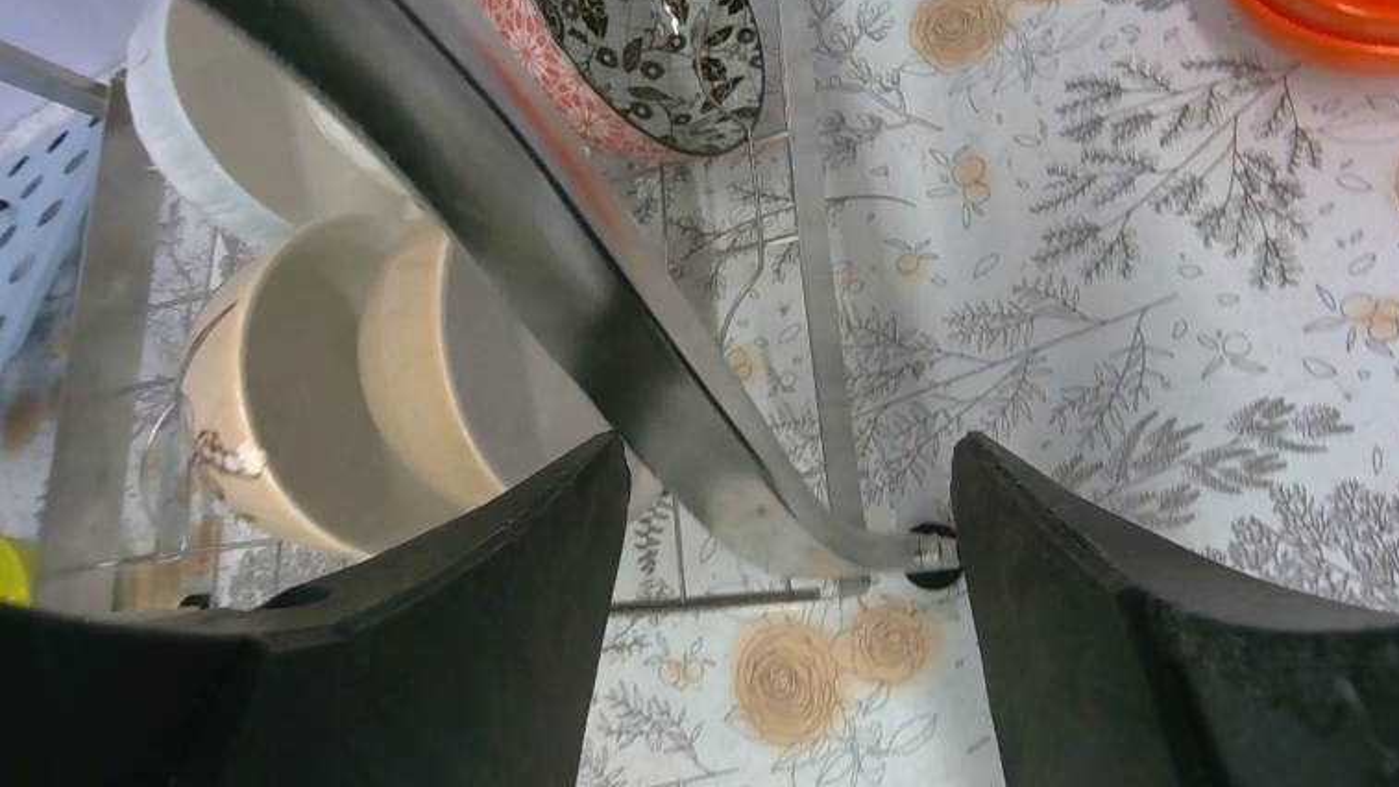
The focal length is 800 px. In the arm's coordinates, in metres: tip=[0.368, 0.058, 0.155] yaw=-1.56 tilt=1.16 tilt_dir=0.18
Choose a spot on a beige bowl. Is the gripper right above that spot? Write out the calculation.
Beige bowl: pixel (291, 453)
Where the gripper would land: (786, 451)
Gap right in the picture ≈ -0.157 m
Gap up in the picture ≈ 0.009 m
Picture right, in the arm's axes = (cos(yaw), sin(yaw)) = (cos(-1.56), sin(-1.56)) = (0.011, -1.000)
Picture up, in the arm's axes = (-sin(yaw), cos(yaw)) = (1.000, 0.011)
Move = gap right * picture right + gap up * picture up = -0.157 * (0.011, -1.000) + 0.009 * (1.000, 0.011) = (0.007, 0.157) m
Goal = tip + move = (0.368, 0.058) + (0.007, 0.157) = (0.375, 0.215) m
Distance to move = sqrt(0.007^2 + 0.157^2) = 0.157 m
Lined up (within 0.02 m)? 0.157 >= 0.02, so no
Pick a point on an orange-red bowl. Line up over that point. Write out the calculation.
Orange-red bowl: pixel (1351, 56)
Where the gripper would land: (786, 451)
Gap right in the picture ≈ 0.130 m
Gap up in the picture ≈ 0.116 m
Picture right, in the arm's axes = (cos(yaw), sin(yaw)) = (cos(-1.56), sin(-1.56)) = (0.011, -1.000)
Picture up, in the arm's axes = (-sin(yaw), cos(yaw)) = (1.000, 0.011)
Move = gap right * picture right + gap up * picture up = 0.130 * (0.011, -1.000) + 0.116 * (1.000, 0.011) = (0.117, -0.129) m
Goal = tip + move = (0.368, 0.058) + (0.117, -0.129) = (0.485, -0.071) m
Distance to move = sqrt(0.117^2 + (-0.129)^2) = 0.174 m
Already lined up (within 0.02 m)? 0.174 >= 0.02, so no
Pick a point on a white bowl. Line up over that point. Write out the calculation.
White bowl: pixel (243, 154)
Where the gripper would land: (786, 451)
Gap right in the picture ≈ -0.209 m
Gap up in the picture ≈ 0.114 m
Picture right, in the arm's axes = (cos(yaw), sin(yaw)) = (cos(-1.56), sin(-1.56)) = (0.011, -1.000)
Picture up, in the arm's axes = (-sin(yaw), cos(yaw)) = (1.000, 0.011)
Move = gap right * picture right + gap up * picture up = -0.209 * (0.011, -1.000) + 0.114 * (1.000, 0.011) = (0.112, 0.210) m
Goal = tip + move = (0.368, 0.058) + (0.112, 0.210) = (0.480, 0.268) m
Distance to move = sqrt(0.112^2 + 0.210^2) = 0.238 m
Already lined up (within 0.02 m)? 0.238 >= 0.02, so no
